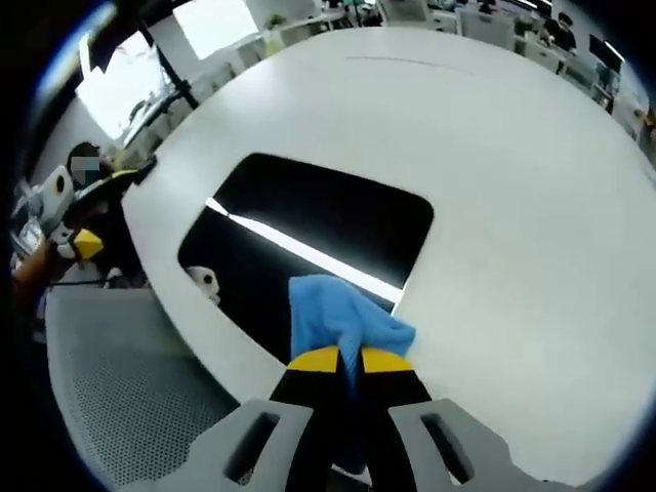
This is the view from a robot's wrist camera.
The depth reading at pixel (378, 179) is 7 inches.
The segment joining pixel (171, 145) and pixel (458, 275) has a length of 26 inches.
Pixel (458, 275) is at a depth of 5 inches.
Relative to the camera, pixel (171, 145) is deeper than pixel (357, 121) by 6 inches.
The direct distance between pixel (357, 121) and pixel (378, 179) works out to 4 inches.
